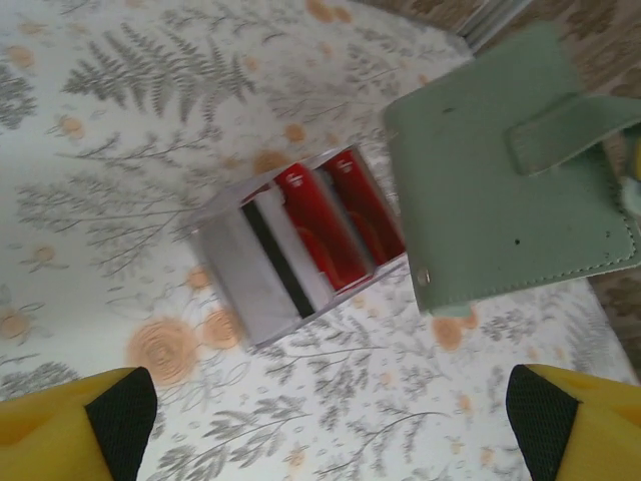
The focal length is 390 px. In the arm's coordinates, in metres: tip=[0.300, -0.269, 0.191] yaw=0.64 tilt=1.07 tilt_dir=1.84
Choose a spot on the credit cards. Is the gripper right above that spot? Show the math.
Credit cards: at (301, 246)
Spot straight below the gripper: (166, 426)
Offset right in the picture ≈ 0.056 m
Offset up in the picture ≈ 0.109 m
Picture right, in the arm's axes = (cos(yaw), sin(yaw)) = (cos(0.64), sin(0.64)) = (0.802, 0.597)
Picture up, in the arm's axes = (-sin(yaw), cos(yaw)) = (-0.597, 0.802)
Move = offset right × picture right + offset up × picture up = 0.056 × (0.802, 0.597) + 0.109 × (-0.597, 0.802) = (-0.020, 0.121) m
Target = tip + move = (0.300, -0.269) + (-0.020, 0.121) = (0.280, -0.148) m
Distance to move = √((-0.020)² + 0.121²) = 0.123 m
Lined up (within 0.02 m)? 0.123 ≥ 0.02, so no
